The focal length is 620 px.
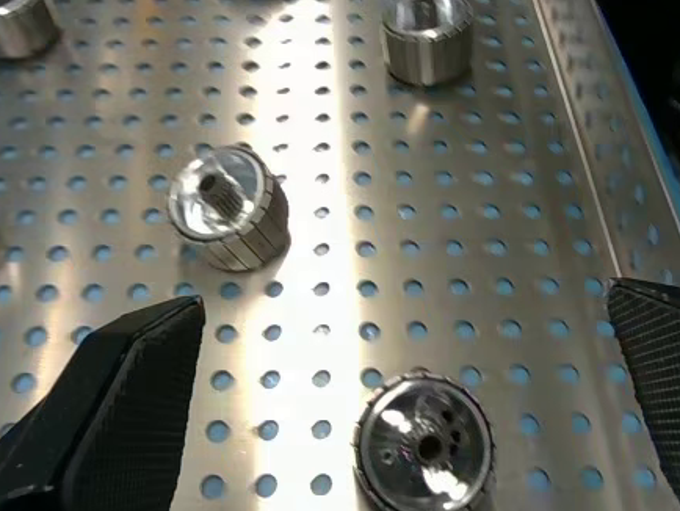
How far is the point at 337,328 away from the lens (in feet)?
0.712

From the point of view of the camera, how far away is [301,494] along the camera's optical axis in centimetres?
19.0

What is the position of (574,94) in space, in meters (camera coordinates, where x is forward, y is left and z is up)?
(0.268, -0.105, 0.072)

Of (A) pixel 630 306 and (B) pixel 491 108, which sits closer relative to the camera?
(A) pixel 630 306

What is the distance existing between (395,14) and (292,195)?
0.314 feet

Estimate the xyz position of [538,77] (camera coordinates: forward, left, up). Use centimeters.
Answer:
(28.1, -9.3, 8.3)

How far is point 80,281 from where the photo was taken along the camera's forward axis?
0.747ft

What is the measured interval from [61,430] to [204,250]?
15.0cm

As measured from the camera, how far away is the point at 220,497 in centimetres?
18.9

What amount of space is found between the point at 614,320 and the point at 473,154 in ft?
0.516

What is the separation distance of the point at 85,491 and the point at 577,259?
200 mm

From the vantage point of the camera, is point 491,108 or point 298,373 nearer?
point 298,373

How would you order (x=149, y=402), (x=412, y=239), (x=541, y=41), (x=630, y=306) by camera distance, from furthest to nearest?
(x=541, y=41) → (x=412, y=239) → (x=630, y=306) → (x=149, y=402)

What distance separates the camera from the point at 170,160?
0.258 m

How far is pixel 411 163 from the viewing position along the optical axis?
0.253 metres

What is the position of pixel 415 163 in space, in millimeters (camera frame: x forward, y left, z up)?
(253, -32, 38)

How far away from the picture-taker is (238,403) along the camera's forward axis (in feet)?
0.669

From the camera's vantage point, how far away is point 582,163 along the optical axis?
25.6 centimetres

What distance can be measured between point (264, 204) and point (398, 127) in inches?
3.28

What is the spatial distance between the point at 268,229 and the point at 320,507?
0.092 m

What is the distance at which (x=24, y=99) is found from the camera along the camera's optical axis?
0.914 feet

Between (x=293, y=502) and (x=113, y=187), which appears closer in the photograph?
(x=293, y=502)

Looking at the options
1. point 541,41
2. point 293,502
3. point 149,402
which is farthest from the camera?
point 541,41
